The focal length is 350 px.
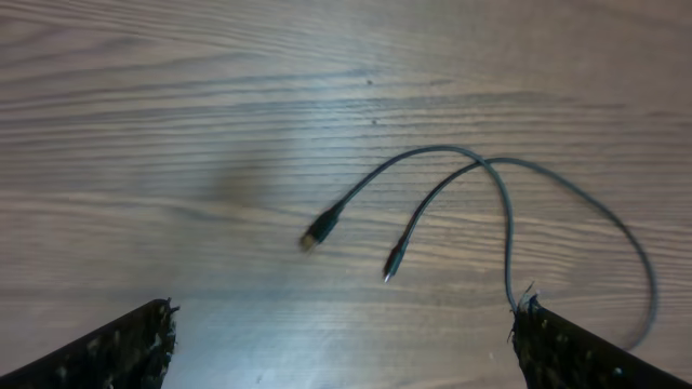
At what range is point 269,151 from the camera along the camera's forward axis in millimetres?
286

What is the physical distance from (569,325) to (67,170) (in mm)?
318

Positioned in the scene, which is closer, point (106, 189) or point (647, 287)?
point (106, 189)

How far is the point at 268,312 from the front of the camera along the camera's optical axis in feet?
0.981

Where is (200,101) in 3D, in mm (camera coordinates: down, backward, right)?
(-74, -272, -114)

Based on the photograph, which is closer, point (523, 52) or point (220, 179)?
point (220, 179)

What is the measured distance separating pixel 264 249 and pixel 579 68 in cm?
34.0

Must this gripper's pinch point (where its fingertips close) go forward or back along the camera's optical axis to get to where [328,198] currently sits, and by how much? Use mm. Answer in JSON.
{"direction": "forward", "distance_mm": 204}

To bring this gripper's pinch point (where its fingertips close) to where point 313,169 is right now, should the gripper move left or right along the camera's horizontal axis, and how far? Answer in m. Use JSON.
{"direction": "left", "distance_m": 0.028}

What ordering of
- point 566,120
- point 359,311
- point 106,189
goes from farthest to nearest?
point 566,120 > point 359,311 > point 106,189

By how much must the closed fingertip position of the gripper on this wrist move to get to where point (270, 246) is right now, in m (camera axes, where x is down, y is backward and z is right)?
(0.009, -0.199, -0.063)

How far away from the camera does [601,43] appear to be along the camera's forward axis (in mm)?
338

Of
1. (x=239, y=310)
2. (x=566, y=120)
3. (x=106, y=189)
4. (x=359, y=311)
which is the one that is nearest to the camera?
(x=106, y=189)

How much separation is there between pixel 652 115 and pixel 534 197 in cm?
15.8

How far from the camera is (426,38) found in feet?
0.993

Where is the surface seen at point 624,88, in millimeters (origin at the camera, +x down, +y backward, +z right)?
(-108, -348, 278)

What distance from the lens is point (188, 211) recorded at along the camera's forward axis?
27.8 centimetres

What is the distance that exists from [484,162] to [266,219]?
0.203m

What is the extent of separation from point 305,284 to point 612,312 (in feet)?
1.095

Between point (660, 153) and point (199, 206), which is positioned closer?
point (199, 206)

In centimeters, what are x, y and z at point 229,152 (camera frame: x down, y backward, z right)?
(-3.4, -28.0, -9.4)

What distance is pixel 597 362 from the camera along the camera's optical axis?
0.065 meters

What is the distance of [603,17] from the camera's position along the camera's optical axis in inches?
13.21

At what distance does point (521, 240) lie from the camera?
342 millimetres

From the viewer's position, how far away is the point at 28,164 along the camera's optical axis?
25.2 centimetres

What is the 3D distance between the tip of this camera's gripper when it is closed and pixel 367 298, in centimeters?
22.9

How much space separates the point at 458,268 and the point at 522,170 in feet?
0.368
